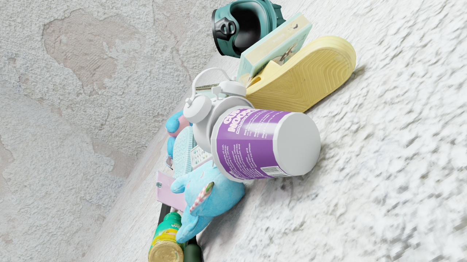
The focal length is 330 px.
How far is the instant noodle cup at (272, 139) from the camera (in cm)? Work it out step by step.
Edge pixels: (211, 144), (320, 144)
Actual size ≈ 15.8 cm
Size in pixels = 320 - 211 = 109 px
Distance from the camera = focal length × actual size / size in pixels = 330 × 15.8 / 109 = 47.8 cm
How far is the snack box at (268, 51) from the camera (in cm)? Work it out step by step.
Edge pixels: (237, 78), (312, 25)
Actual size ≈ 18.7 cm
Size in pixels = √((312 - 237)² + (78 - 25)²) = 92 px
Distance from the camera = focal length × actual size / size in pixels = 330 × 18.7 / 92 = 67.1 cm
